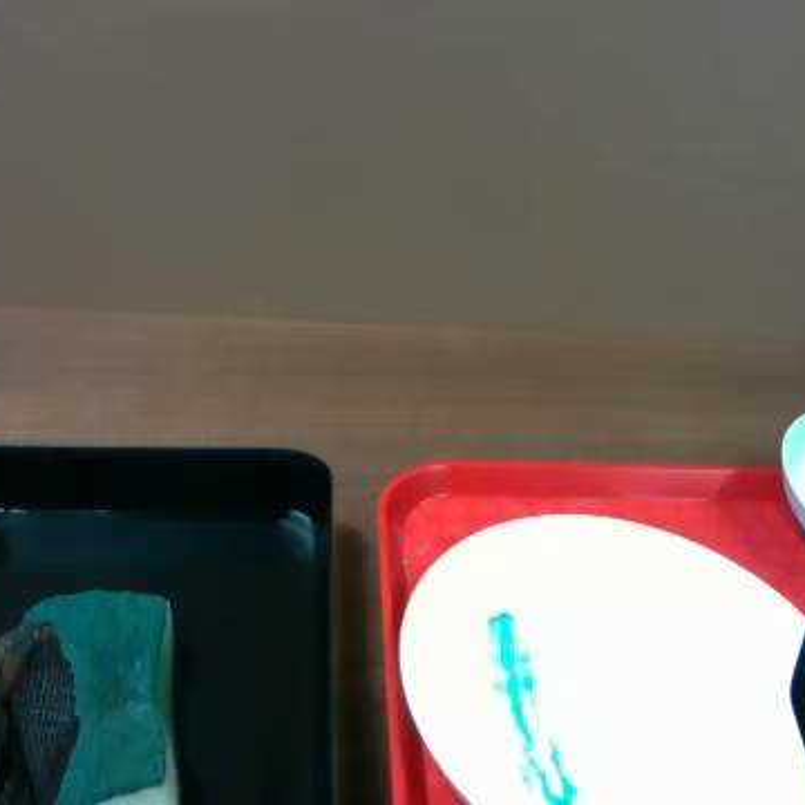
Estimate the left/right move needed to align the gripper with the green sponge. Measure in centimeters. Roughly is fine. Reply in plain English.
Just about 12 cm to the left.
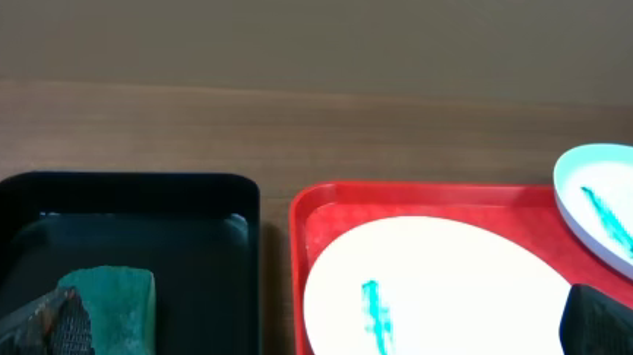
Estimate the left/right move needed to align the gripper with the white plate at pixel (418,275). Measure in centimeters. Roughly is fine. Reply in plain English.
Just about 7 cm to the right.
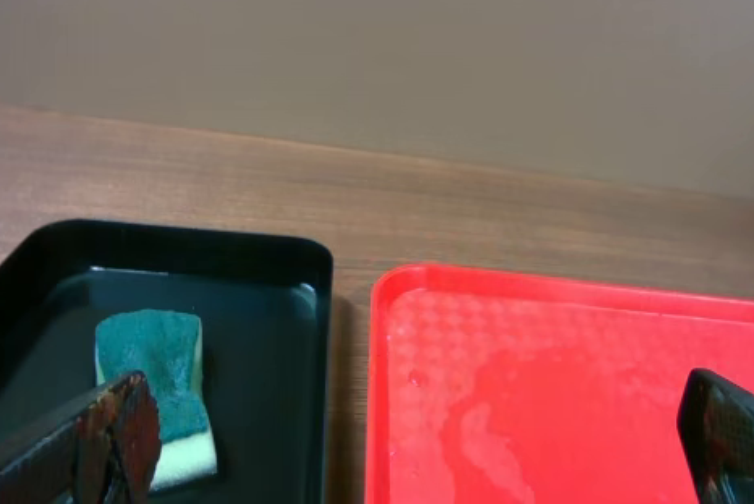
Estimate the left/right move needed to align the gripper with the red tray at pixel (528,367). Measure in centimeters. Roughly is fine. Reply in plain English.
Just about 7 cm to the right.
